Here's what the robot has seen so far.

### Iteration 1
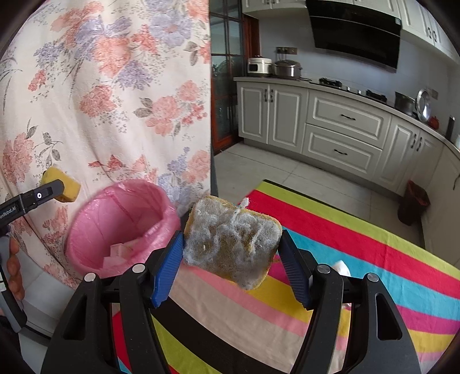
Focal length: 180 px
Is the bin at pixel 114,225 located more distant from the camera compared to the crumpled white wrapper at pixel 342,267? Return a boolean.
True
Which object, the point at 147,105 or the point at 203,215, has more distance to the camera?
The point at 147,105, it's more distant.
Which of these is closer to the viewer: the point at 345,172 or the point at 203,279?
The point at 203,279 is the nearer one.
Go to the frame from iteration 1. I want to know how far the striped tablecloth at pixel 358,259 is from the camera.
The striped tablecloth at pixel 358,259 sits about 25.8 centimeters away.
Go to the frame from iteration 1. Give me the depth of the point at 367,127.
Roughly 104.0 centimeters from the viewpoint.

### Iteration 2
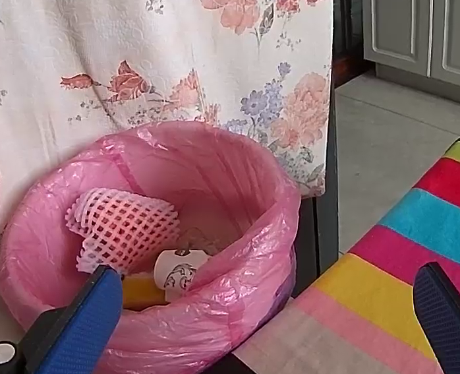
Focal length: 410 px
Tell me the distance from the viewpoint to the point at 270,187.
Estimated at 30.3 centimeters.
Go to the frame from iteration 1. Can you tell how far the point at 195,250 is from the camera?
It's 10.8 centimeters away.
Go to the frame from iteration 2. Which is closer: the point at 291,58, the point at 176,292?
The point at 176,292, it seems.
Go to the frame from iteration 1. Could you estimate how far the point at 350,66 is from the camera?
Approximately 115.5 centimeters.
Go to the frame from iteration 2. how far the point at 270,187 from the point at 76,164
About 20.5 centimeters, straight-line.
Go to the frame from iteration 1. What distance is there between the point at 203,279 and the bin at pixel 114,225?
I'd say 28.6 centimeters.
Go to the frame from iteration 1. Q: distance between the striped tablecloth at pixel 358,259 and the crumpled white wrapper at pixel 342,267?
10.2 centimeters
